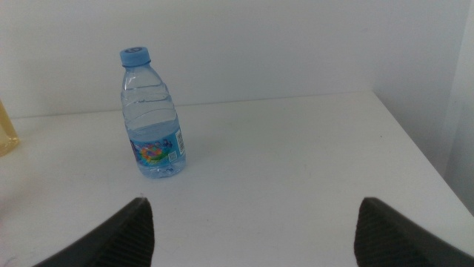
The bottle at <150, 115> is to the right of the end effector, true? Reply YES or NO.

NO.

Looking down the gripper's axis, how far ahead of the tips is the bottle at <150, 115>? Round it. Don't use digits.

Twenty-nine centimetres.

